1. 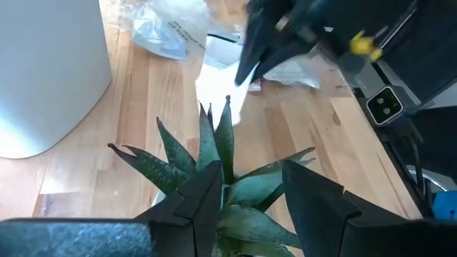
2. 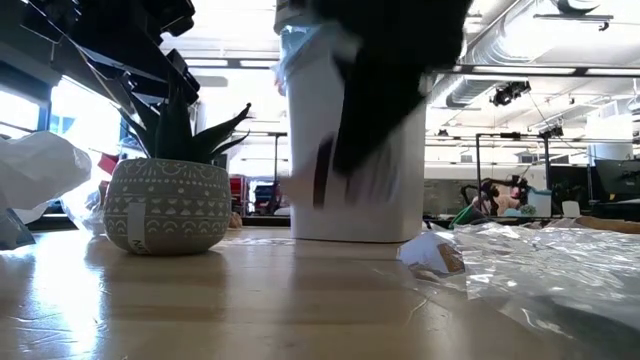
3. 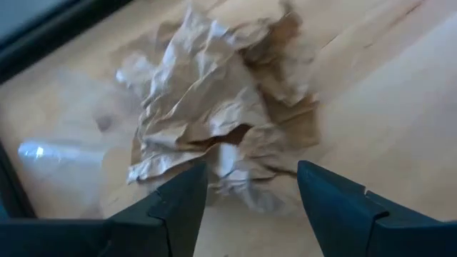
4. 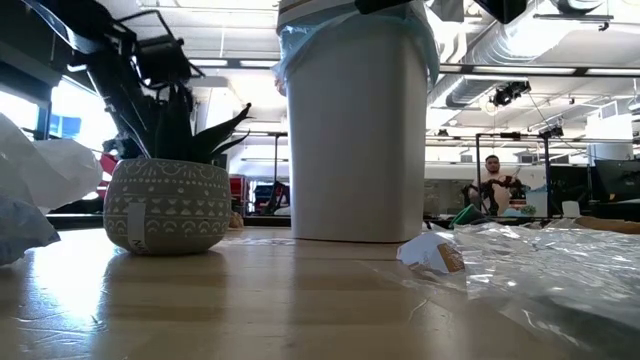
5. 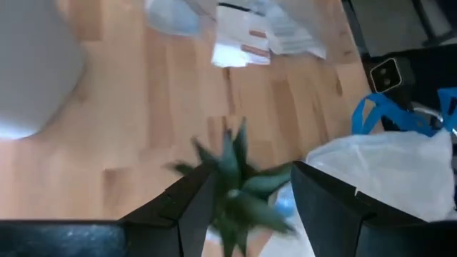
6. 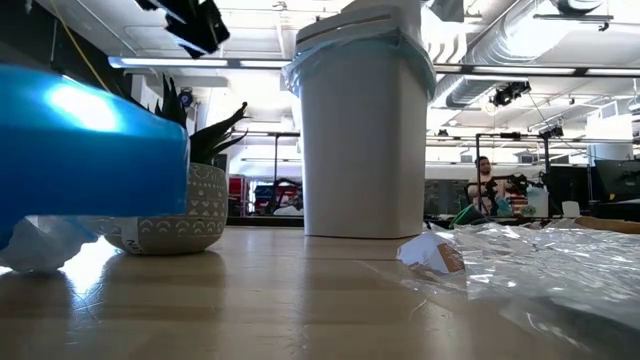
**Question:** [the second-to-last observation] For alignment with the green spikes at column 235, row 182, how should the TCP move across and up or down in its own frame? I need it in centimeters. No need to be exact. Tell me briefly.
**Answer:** Approximately 1 cm left and 5 cm down.

